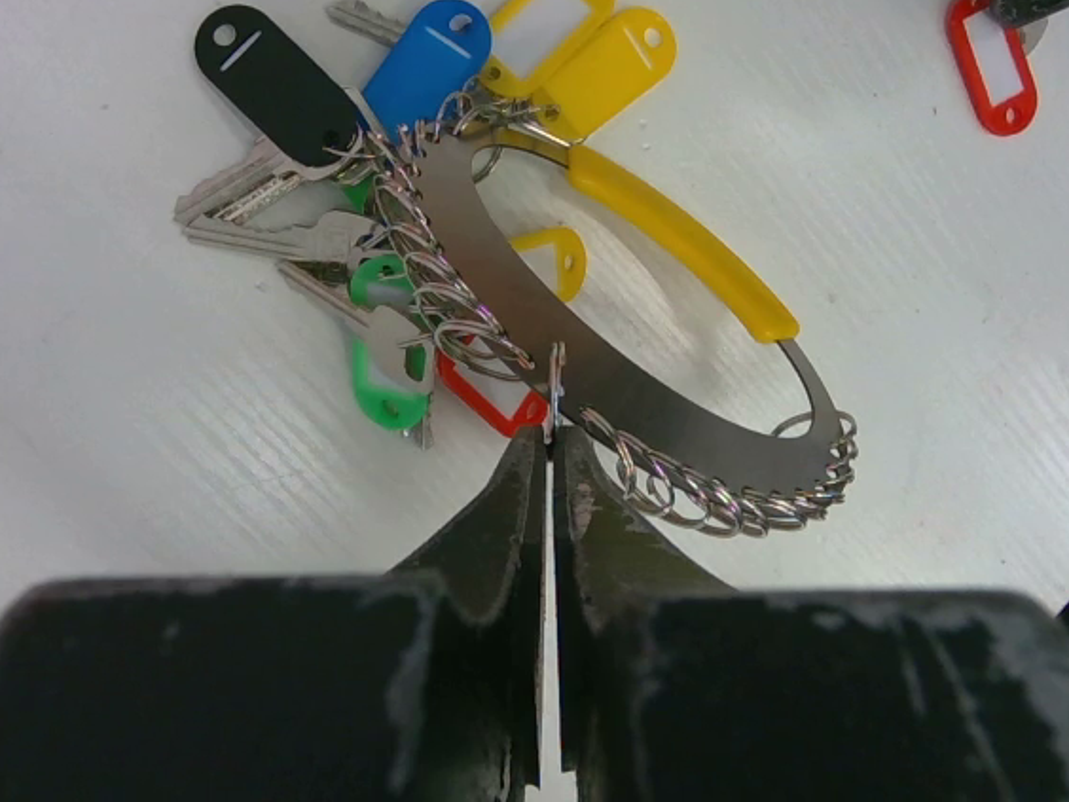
When the black tag at (x=249, y=57) is spotted after the yellow tag at (x=552, y=16) during a straight side-to-side glance across the photo, toward which side, left or right, is the glance moving? Return JSON.

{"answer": "left"}

Of the two ends of the x-interval covering the red-tagged key at (x=990, y=54) and the yellow tag at (x=552, y=16), which, left or right, is set by the yellow tag at (x=552, y=16)? Return JSON.

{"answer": "left"}

If the black tag at (x=249, y=57) and the red-tagged key at (x=990, y=54) were swept leftward together in the camera's view, which of the red-tagged key at (x=990, y=54) or the black tag at (x=249, y=57) would be at the back, liable to be bumped from behind? Return JSON.

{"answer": "the red-tagged key"}

